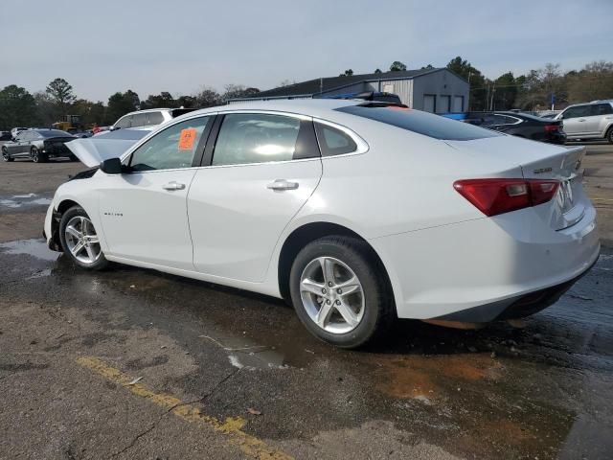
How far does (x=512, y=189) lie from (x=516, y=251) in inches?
13.3

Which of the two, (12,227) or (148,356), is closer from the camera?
(148,356)

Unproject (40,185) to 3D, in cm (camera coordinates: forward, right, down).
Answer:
(1383, -706, -118)

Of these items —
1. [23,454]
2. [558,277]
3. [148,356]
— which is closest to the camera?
[23,454]

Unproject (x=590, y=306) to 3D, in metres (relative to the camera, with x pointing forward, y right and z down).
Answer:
(4.18, 2.28, 0.61)

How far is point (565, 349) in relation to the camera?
11.3 feet

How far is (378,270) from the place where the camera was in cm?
320

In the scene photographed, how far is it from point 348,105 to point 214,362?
2.06 m

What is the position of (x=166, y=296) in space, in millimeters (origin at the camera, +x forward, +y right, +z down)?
(4688, -1264, 600)

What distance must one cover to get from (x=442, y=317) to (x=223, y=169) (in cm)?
194

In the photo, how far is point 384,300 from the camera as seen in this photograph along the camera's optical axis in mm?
3189

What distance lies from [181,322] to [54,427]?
4.76 feet

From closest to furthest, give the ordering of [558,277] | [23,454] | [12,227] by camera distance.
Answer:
[23,454] < [558,277] < [12,227]

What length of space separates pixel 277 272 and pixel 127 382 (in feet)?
3.93

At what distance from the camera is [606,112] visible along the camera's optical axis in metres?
20.1

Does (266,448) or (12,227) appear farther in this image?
(12,227)

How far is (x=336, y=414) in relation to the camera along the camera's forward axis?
9.11 ft

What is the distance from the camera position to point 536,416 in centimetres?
270

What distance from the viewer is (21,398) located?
300 cm

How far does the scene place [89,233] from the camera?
5.30 meters

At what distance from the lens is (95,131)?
1037 inches

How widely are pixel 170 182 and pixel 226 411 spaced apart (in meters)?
2.07

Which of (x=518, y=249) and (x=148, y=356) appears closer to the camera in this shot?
(x=518, y=249)
